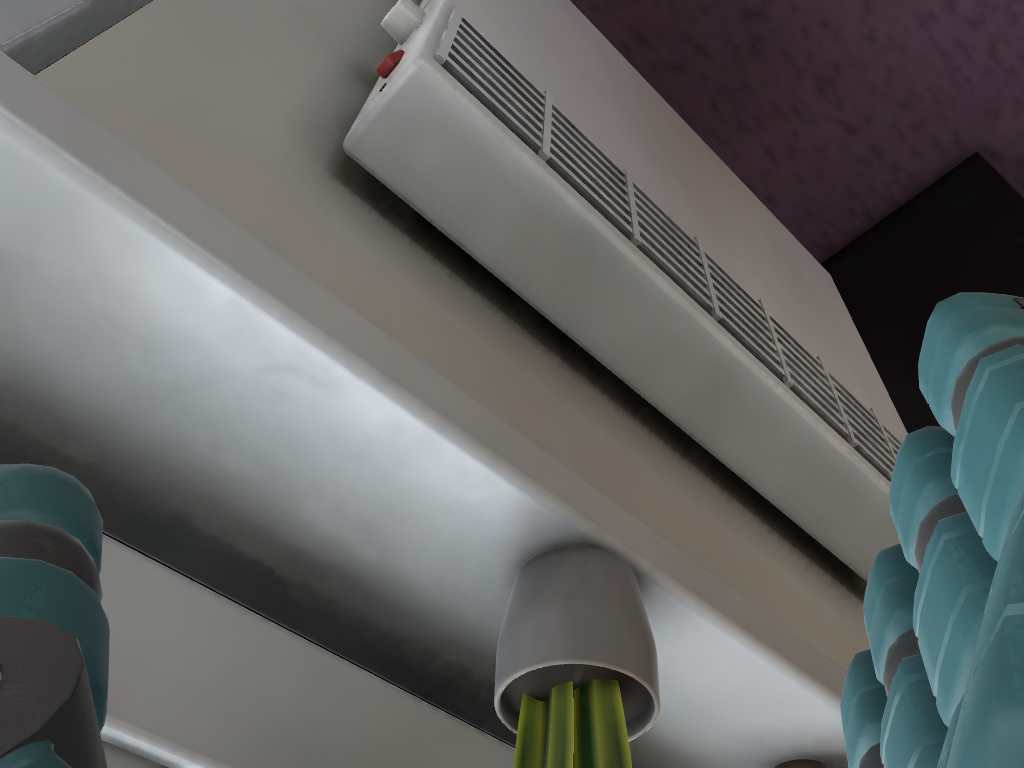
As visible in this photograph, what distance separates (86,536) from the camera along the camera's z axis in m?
0.16

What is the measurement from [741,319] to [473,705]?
321 mm

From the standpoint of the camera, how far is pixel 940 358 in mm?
145

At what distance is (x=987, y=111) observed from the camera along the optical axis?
3.931 feet

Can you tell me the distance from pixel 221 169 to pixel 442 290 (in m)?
0.15

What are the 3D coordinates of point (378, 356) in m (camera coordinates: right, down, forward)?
(-0.057, -0.012, 0.343)

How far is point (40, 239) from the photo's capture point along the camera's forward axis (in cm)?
30.2

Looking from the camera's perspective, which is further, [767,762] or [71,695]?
[767,762]

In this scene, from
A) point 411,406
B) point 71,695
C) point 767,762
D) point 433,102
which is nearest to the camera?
point 71,695

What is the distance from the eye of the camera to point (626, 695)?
0.36 m

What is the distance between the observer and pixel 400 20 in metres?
0.55

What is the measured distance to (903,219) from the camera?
1.27 metres

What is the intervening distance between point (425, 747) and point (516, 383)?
21.3cm

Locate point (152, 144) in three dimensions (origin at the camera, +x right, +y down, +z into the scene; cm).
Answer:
(-17.3, -11.5, 39.1)

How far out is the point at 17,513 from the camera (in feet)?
0.49

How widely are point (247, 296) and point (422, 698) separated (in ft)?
0.94

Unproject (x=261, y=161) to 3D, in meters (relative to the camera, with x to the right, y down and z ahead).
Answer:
(-0.138, -0.123, 0.448)

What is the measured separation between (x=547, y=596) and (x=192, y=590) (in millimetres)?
159

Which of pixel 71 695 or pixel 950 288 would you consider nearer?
pixel 71 695

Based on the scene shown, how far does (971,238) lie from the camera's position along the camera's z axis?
1.14 meters

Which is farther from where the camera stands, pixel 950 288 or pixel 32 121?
pixel 950 288

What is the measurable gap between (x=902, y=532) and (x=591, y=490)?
25.2 centimetres

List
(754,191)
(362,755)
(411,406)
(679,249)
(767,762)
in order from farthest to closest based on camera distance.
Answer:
1. (754,191)
2. (679,249)
3. (767,762)
4. (362,755)
5. (411,406)
